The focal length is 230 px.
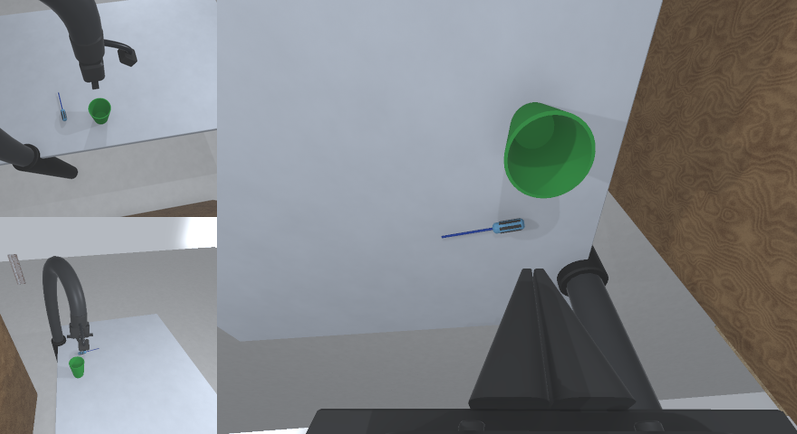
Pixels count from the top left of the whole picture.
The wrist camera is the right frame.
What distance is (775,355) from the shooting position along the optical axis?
1.354ft

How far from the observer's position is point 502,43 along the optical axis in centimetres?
21.5

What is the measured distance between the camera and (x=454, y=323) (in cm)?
50.7

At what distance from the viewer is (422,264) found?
38.8 centimetres

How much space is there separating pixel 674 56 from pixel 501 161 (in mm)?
662

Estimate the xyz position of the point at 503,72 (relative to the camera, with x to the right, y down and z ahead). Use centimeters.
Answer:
(-0.3, -14.4, 22.9)

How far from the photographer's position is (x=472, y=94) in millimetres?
239

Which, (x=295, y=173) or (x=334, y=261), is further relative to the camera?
(x=334, y=261)

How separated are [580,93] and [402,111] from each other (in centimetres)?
18.9

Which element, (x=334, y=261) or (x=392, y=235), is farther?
(x=334, y=261)

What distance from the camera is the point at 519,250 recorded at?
38.1 centimetres

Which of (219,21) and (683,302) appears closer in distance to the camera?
(219,21)

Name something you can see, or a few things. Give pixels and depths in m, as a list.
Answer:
- screwdriver (498, 228): 0.330 m
- cup (548, 151): 0.259 m

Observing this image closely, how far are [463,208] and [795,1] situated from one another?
61.5cm

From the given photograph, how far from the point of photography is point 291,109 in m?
0.238

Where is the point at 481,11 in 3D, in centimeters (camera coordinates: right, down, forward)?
(-2.3, -18.0, 20.0)

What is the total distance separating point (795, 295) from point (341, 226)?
2.389ft

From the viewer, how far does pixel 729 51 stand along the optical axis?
46.8 cm
